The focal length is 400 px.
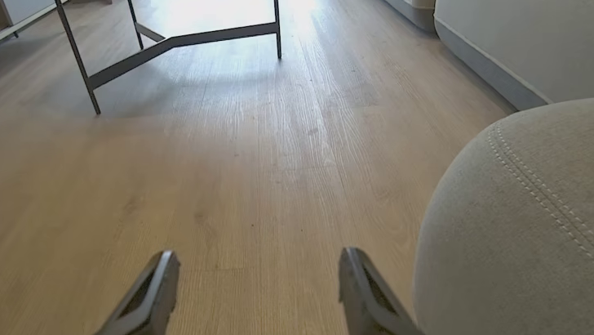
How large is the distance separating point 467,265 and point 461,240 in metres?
0.023

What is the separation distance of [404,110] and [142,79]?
0.962 meters

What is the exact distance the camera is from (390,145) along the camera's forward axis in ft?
3.270

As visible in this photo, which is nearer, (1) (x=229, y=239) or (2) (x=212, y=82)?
(1) (x=229, y=239)

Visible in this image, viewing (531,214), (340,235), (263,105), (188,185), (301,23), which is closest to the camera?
(531,214)

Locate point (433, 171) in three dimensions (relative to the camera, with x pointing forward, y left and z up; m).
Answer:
(0.897, -0.290, -0.011)

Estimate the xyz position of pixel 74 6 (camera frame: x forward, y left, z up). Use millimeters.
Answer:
(2828, 1599, 1162)

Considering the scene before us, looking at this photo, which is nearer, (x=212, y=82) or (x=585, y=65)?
(x=585, y=65)

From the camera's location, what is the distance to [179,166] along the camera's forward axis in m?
0.985

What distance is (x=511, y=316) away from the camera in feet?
0.885

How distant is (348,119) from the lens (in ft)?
3.669

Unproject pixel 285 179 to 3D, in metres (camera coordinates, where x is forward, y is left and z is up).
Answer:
(0.913, 0.024, -0.027)

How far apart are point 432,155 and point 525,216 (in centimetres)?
69.1

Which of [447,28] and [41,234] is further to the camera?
[447,28]

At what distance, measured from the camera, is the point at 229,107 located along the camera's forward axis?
1.250 meters

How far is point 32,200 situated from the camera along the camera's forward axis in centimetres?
90.6

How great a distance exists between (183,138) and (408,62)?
802 mm

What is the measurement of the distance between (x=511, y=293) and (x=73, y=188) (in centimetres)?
95.8

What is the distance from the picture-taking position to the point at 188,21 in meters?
2.164

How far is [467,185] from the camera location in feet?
1.183

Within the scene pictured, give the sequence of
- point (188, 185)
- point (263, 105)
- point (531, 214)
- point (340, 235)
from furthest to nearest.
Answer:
point (263, 105) > point (188, 185) > point (340, 235) > point (531, 214)

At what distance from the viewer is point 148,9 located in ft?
8.194

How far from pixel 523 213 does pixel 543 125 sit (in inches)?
3.52
